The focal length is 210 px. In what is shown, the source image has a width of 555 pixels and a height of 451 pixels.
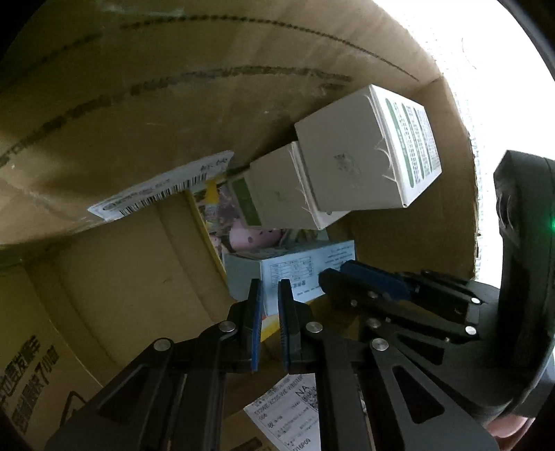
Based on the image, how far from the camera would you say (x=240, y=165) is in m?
0.132

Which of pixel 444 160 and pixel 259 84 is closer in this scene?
pixel 259 84

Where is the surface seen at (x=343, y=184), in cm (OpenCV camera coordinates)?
(3.1, -2.1, 9.0)

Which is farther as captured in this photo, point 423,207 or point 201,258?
point 201,258

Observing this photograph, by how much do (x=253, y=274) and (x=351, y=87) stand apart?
0.117 m

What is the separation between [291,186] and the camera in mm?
115

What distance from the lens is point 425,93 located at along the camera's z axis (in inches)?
3.80

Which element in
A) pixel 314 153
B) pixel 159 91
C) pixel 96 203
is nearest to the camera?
pixel 159 91

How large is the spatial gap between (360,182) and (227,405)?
22.8 cm

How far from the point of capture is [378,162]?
0.071 meters

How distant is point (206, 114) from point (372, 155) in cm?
6.1

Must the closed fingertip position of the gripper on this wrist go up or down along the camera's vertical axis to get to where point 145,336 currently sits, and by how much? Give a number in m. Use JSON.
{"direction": "down", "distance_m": 0.066}

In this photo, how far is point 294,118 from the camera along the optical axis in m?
0.090

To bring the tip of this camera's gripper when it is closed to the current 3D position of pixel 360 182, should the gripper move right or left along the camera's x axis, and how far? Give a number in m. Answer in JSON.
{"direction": "right", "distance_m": 0.036}

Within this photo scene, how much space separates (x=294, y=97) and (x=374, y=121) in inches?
1.25

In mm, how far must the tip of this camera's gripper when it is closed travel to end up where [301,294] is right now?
24

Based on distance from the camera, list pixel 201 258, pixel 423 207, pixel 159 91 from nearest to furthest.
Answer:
pixel 159 91, pixel 423 207, pixel 201 258

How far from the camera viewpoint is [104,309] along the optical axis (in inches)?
5.40

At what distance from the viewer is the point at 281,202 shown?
5.06 inches

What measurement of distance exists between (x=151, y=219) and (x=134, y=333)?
0.361ft

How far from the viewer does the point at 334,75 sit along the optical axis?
0.062 metres

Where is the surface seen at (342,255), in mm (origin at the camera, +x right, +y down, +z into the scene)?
(55, 20, 165)

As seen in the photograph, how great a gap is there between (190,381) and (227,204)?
14.6cm

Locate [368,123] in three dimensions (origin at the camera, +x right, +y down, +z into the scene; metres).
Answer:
(0.035, -0.040, 0.067)

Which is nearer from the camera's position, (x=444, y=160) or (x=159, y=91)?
(x=159, y=91)

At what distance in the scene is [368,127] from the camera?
0.068m

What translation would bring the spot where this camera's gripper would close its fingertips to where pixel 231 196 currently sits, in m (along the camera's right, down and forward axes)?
(-0.036, -0.063, 0.045)
